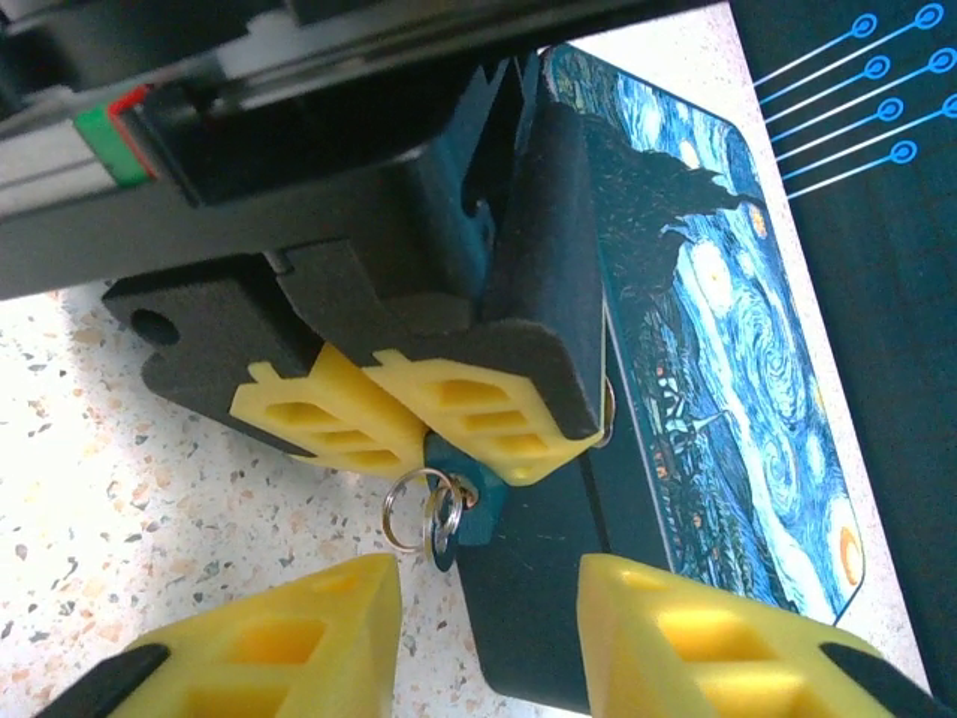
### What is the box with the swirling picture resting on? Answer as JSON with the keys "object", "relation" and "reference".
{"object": "box with the swirling picture", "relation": "on", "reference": "speckled surface"}

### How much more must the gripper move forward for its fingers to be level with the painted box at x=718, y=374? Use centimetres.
7.4 cm.

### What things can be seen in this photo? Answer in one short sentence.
There are yellow gripper fingers, black robot parts, a dark box with a starry night picture, metal rings, a speckled surface and a dark mat with blue and white lines.

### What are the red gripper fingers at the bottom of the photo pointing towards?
The gripper fingers at the bottom are yellow, not red, and they point towards the dark box and its metal rings.

